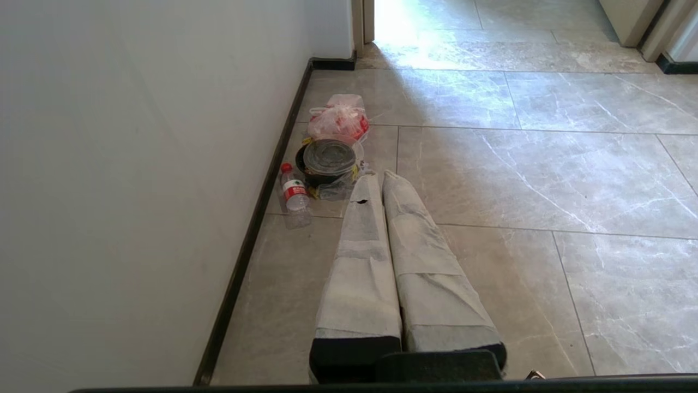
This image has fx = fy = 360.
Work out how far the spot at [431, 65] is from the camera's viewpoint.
approx. 147.9 centimeters
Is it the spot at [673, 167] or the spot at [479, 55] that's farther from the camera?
the spot at [479, 55]
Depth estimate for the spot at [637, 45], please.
approx. 147.5 centimeters
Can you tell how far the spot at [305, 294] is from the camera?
approx. 84.4 centimeters
